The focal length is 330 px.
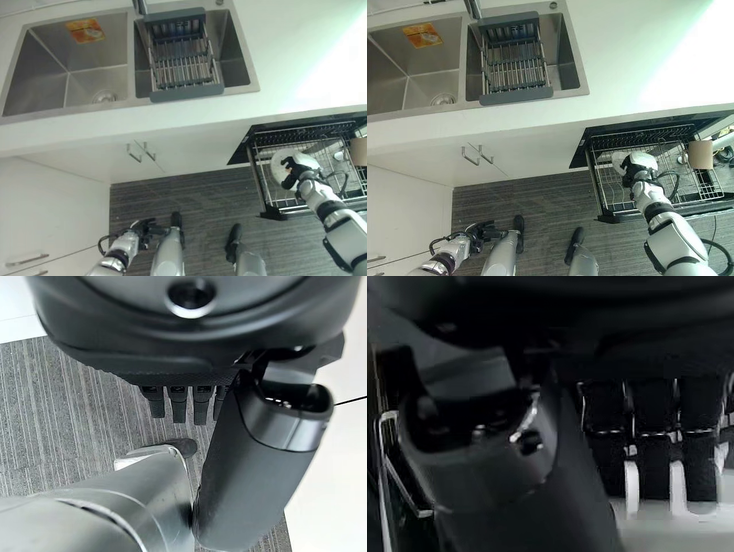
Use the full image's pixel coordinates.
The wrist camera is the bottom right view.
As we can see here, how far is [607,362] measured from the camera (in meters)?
0.068

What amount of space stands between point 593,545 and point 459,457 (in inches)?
1.38

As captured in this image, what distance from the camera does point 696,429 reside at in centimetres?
11.2

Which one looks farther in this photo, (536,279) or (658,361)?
(658,361)

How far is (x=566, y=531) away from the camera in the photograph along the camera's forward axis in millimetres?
66

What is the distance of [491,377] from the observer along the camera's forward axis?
61mm

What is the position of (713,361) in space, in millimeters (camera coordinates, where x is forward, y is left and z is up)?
(68, -34, 11)

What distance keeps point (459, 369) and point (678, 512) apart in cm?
8.6

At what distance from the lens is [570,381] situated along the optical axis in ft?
0.238

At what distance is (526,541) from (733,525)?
7.9cm

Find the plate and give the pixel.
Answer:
(732, 517)

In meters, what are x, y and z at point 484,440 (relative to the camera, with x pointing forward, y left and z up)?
(0.057, 0.011, -0.005)

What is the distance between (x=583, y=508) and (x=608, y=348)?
32mm

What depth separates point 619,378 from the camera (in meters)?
0.079

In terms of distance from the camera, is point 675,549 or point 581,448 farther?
point 675,549

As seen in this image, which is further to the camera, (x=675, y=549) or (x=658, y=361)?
(x=675, y=549)

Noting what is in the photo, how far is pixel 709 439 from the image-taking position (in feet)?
0.364

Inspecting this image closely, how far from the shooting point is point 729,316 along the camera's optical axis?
53 millimetres
